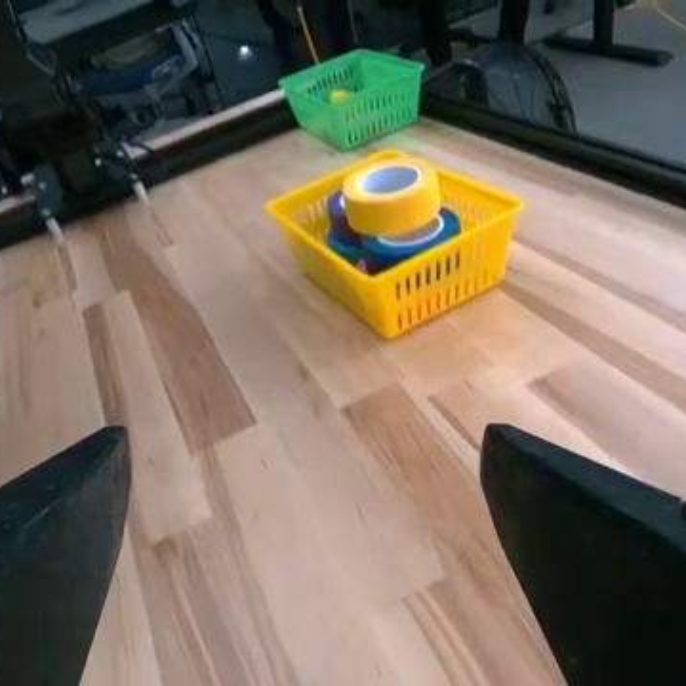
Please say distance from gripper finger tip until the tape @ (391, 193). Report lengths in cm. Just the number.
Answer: 29.9
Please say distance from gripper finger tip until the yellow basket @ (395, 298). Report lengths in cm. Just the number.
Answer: 26.8
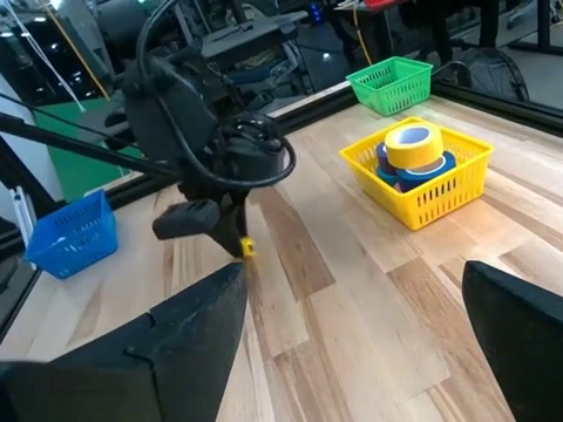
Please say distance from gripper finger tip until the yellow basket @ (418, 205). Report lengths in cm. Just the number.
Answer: 27.7
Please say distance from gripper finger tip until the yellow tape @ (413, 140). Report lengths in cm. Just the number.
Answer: 33.5
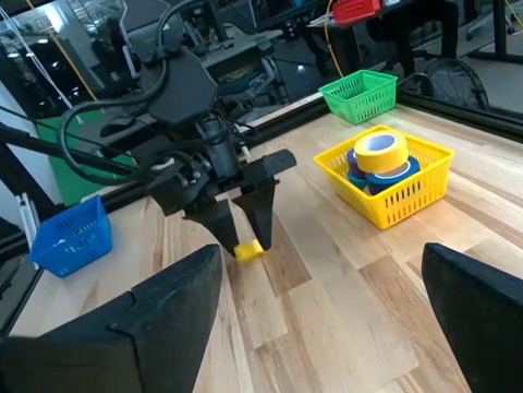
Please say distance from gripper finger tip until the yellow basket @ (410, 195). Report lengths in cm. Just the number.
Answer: 30.0
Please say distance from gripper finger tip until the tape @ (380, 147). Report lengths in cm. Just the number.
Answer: 33.5
